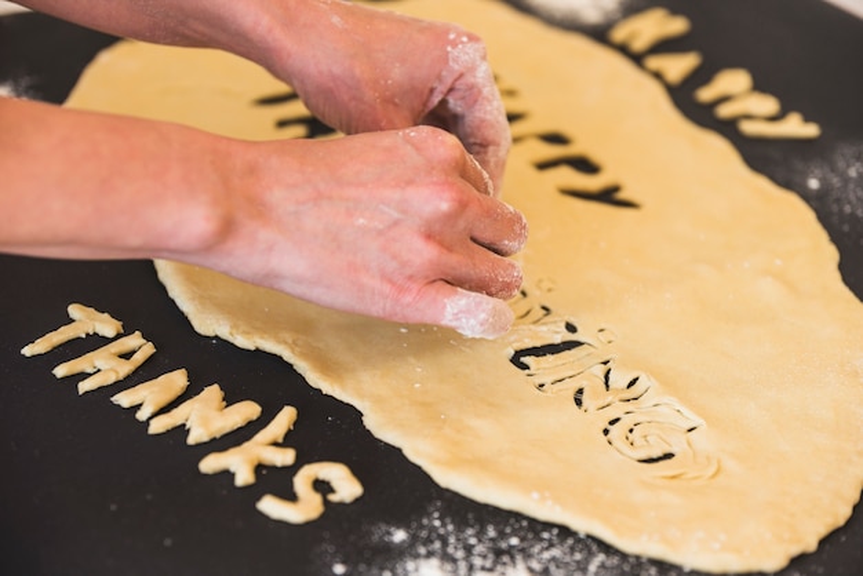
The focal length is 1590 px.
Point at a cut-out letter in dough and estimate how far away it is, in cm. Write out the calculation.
Position in the image: (206, 416)
Endpoints: (149, 425), (259, 408)
Apparent span = sqrt((259 - 149)**2 + (425 - 408)**2) = 111 px
True span ~ 4.0 cm
Depth = focal length * true span / apparent span = 1590 * 4.0 / 111 = 57.3 cm
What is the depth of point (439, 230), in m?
0.552
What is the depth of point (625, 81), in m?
0.794
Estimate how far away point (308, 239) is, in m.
0.533
